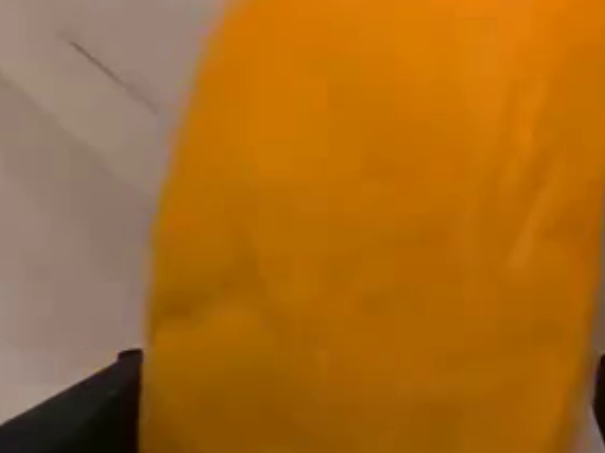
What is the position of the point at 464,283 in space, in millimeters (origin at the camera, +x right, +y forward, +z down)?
(18, 74, 6)

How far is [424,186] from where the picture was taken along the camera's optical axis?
0.241 ft

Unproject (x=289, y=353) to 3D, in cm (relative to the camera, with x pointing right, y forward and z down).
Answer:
(-0.1, 7.7, 1.4)

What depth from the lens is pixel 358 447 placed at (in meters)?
0.08

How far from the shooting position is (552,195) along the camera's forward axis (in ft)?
0.25

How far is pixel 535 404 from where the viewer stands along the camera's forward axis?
78mm

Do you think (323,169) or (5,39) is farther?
(5,39)

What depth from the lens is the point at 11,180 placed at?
138 mm

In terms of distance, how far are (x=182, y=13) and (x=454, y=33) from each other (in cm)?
6.5

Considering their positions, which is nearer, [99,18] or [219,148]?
[219,148]

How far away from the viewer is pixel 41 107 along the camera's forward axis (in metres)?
0.13

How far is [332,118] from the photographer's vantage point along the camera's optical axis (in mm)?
75

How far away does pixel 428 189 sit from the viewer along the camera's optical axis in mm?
73

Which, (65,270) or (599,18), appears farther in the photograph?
(65,270)

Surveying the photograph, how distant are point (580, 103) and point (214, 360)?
50 mm

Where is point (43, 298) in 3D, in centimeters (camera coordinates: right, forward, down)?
(-5.2, 14.1, 1.5)

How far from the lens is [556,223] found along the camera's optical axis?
76 millimetres

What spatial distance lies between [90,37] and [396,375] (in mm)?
88

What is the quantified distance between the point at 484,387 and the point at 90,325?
8.8cm

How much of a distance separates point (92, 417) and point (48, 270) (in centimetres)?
6.5
